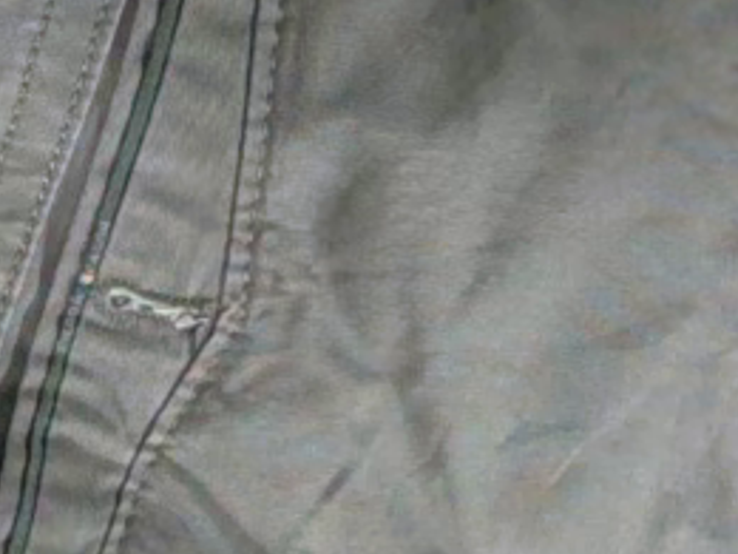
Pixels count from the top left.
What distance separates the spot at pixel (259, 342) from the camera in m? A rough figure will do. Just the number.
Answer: 0.17
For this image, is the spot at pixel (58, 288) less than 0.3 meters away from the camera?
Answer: Yes.
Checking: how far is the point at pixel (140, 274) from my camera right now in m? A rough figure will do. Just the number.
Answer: 0.16
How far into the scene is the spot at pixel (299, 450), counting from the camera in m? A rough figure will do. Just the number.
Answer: 0.17
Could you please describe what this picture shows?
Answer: It is a slightly blurry close-up of wrinkled grey fabric, with stitched seams, dark trim lines and a short band of pale thread on the left side.
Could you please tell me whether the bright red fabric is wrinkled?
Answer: It is wrinkled, but the fabric is grey, not bright red.
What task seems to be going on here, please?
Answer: Possibly handling or inspecting a garment
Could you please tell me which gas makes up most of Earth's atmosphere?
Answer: Nitrogen
